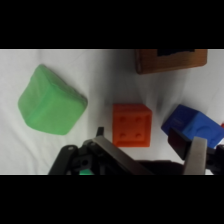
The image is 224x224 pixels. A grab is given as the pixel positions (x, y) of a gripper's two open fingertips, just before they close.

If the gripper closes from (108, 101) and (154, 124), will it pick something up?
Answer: Yes

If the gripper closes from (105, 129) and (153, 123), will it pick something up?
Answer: Yes

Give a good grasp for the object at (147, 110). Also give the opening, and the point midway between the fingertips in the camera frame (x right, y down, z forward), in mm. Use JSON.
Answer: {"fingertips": [[106, 122], [152, 122]], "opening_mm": 77, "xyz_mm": [28, 15, 203]}

